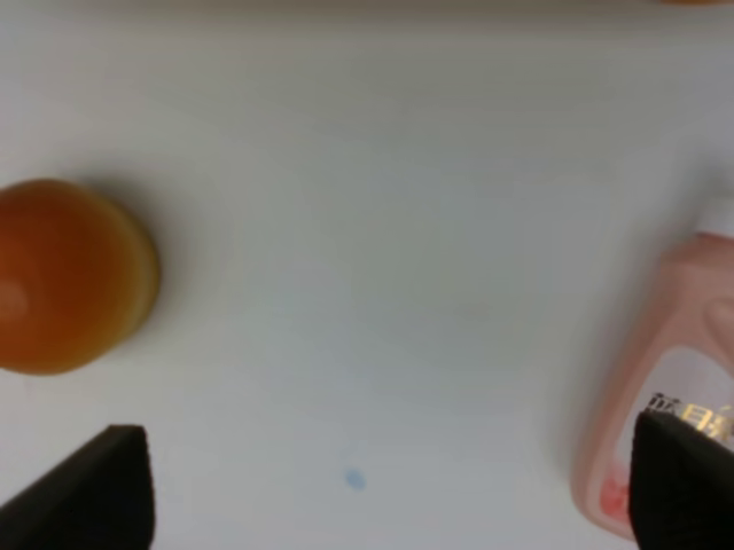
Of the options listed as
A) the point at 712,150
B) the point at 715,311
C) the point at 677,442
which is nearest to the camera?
the point at 677,442

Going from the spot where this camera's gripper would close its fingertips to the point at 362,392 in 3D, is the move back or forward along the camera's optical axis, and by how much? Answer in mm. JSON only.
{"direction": "forward", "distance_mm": 130}

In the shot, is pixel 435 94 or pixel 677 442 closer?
pixel 677 442

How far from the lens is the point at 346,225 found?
0.818ft

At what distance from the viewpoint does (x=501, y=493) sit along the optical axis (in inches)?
9.61

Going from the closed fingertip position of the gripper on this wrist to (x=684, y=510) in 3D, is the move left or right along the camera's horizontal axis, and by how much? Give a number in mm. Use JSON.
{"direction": "right", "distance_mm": 41}

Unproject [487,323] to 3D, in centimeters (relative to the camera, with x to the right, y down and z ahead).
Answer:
(4.3, 1.5, 24.4)

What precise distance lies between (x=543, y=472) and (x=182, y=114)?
183mm

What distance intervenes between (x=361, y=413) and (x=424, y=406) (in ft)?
0.075

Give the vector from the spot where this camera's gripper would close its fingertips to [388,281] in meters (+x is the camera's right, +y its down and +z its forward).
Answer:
(0.004, -0.030, 0.128)

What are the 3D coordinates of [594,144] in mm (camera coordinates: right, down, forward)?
(79, -47, 240)

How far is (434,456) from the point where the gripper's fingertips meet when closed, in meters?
0.133

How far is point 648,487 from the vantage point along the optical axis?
112 millimetres

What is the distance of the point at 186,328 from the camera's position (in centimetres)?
25.6

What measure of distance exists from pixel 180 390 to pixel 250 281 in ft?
0.158

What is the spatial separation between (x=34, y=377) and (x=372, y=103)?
6.40 inches

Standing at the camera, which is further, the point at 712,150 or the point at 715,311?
the point at 712,150

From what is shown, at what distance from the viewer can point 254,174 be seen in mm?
253

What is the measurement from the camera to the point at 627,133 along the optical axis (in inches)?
9.38

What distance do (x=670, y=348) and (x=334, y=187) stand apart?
12.4 cm

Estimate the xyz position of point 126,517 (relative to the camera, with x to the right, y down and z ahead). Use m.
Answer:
(-0.038, 0.037, 0.110)

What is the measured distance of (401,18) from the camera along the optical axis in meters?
0.247

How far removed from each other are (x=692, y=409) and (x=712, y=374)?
0.047ft

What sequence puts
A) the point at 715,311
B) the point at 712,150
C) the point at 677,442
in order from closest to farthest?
the point at 677,442 → the point at 715,311 → the point at 712,150

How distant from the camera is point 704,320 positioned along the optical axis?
207mm

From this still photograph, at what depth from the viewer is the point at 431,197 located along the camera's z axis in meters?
0.246

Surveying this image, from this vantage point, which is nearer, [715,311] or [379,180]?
[715,311]
